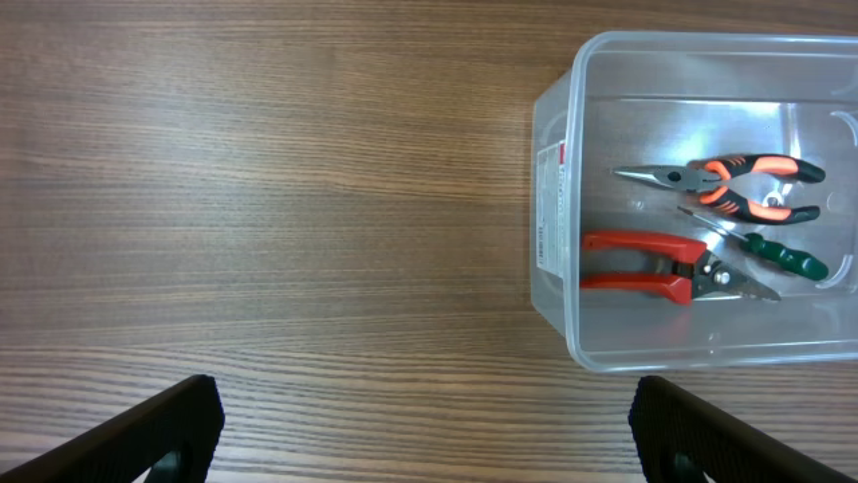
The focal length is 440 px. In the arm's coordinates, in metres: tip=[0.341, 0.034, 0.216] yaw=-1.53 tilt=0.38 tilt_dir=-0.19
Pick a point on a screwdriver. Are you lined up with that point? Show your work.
Screwdriver: pixel (794, 260)
Where the gripper would land: (401, 261)
Offset right in the picture ≈ 0.311 m
Offset up in the picture ≈ -0.001 m
Picture right, in the arm's axes = (cos(yaw), sin(yaw)) = (cos(-1.53), sin(-1.53)) = (0.041, -0.999)
Picture up, in the arm's axes = (-sin(yaw), cos(yaw)) = (0.999, 0.041)
Move = offset right × picture right + offset up × picture up = 0.311 × (0.041, -0.999) + (-0.001) × (0.999, 0.041) = (0.012, -0.311) m
New position = tip + move = (0.341, 0.034) + (0.012, -0.311) = (0.353, -0.277) m
Distance to move = √(0.012² + (-0.311)²) = 0.311 m
Lined up (within 0.02 m)? 0.311 ≥ 0.02, so no
